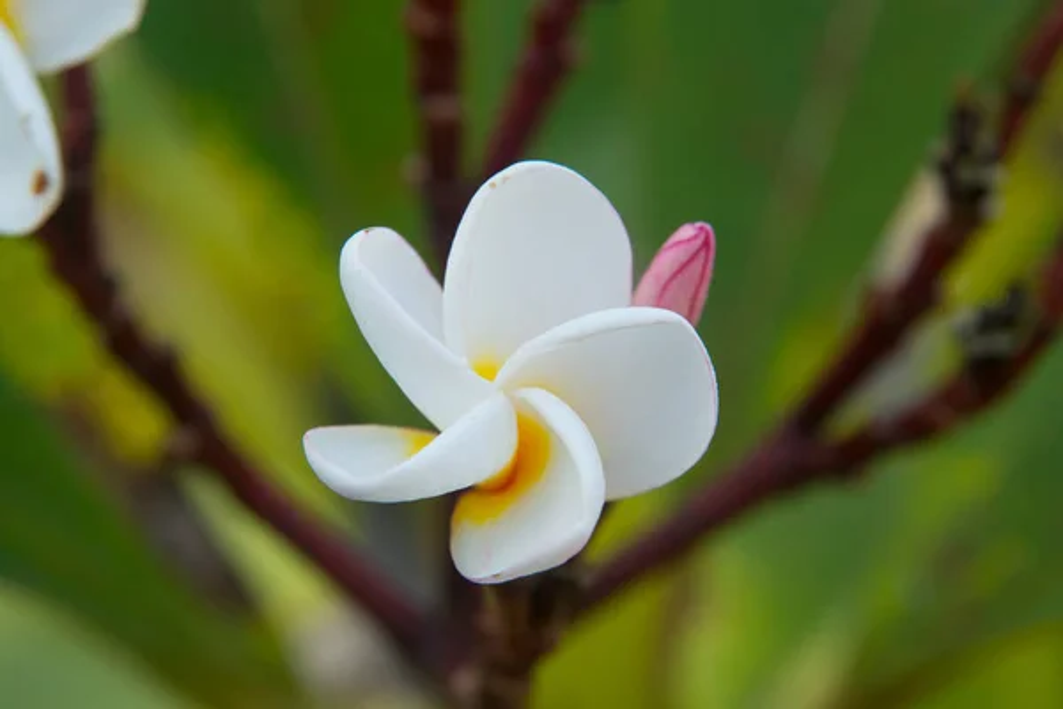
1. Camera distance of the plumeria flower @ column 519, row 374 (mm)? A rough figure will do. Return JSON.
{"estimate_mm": 327}
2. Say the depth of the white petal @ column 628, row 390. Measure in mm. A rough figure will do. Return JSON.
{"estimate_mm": 328}
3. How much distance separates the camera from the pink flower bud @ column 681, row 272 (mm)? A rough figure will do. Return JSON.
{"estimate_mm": 339}
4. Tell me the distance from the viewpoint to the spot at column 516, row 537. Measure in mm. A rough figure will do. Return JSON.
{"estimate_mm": 326}
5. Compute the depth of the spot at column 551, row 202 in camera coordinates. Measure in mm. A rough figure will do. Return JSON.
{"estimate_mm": 333}
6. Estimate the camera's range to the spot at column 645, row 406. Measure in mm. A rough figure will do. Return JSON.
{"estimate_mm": 328}
